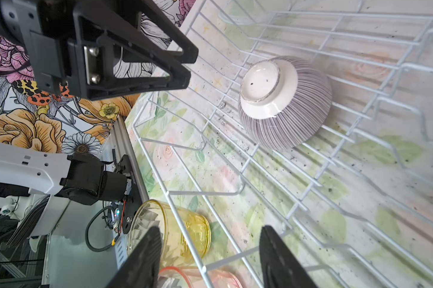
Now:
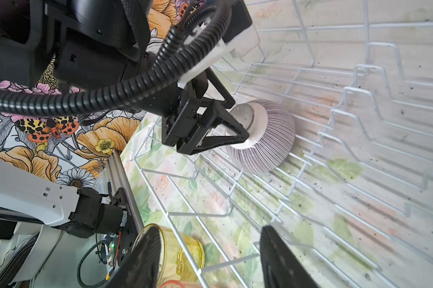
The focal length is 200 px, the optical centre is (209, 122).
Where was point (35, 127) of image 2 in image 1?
[34, 89]
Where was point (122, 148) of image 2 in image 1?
[127, 113]
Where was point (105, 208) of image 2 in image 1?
[108, 176]
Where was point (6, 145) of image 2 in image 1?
[5, 108]
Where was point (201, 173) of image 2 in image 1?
[209, 144]
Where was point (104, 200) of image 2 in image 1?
[108, 167]
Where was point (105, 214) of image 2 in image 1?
[108, 182]
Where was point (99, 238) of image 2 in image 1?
[105, 203]
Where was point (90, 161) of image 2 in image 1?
[95, 126]
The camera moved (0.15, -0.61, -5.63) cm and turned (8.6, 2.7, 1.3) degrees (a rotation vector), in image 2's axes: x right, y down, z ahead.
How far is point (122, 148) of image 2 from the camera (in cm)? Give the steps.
In image 1: (127, 113)
Lens distortion: small
With the camera's turn undone = (127, 113) rotated by (-8.6, -2.7, -1.3) degrees = (115, 145)
Parallax in x = 115 − 122 = -7 px, too small to triangulate
Estimated depth ≈ 77.5 cm
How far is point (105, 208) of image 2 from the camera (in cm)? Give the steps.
In image 1: (108, 176)
Lens distortion: small, but non-square pixels can throw off triangulation
Estimated depth ≈ 46.6 cm
